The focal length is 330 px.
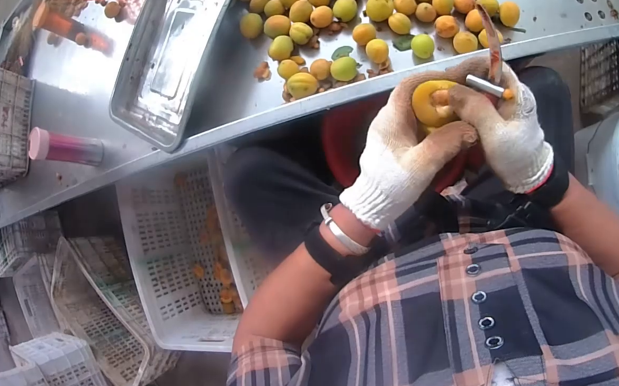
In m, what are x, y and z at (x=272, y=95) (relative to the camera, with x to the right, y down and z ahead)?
(-0.067, -0.165, 0.538)

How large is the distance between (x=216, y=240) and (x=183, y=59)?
23.32 inches

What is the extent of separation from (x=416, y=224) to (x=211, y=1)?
1.756 feet

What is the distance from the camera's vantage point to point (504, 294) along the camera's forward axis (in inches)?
7.99

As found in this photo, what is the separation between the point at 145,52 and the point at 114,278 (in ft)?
2.547

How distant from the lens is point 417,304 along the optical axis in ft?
0.755

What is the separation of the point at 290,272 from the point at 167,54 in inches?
20.36

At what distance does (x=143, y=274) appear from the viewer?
815mm

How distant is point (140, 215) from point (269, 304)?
0.731m

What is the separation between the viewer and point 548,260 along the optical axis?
0.664 feet

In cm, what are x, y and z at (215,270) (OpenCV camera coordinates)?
(-30.1, 24.8, 98.5)

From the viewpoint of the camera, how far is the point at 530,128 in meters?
0.223

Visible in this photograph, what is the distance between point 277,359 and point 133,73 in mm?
626

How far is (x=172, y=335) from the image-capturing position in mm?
807

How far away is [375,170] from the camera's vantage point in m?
0.280

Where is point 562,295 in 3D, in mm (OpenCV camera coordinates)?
(183, 86, 181)

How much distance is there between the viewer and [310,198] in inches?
18.04

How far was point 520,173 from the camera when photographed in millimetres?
240
